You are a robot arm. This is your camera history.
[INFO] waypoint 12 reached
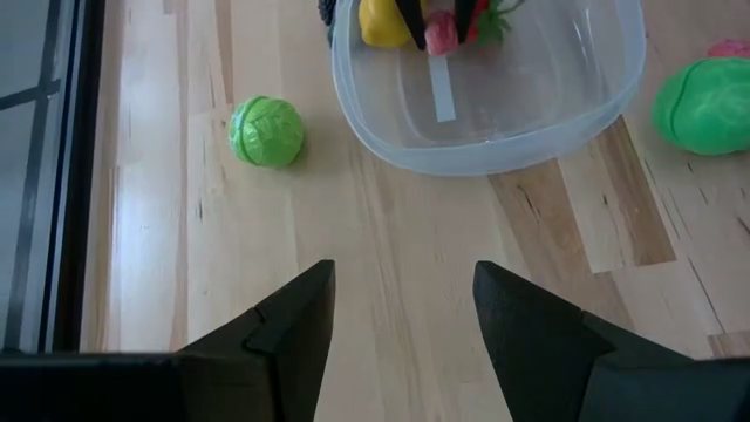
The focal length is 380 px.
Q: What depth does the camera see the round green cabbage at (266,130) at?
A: approx. 25.0 centimetres
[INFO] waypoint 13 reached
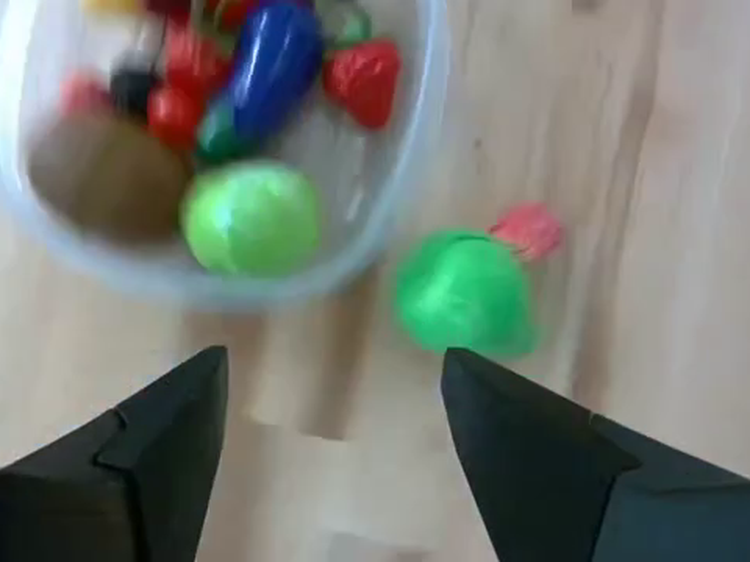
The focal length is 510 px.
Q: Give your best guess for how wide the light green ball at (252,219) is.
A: approx. 5.4 centimetres
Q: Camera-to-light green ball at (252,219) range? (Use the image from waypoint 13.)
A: approx. 18.5 centimetres
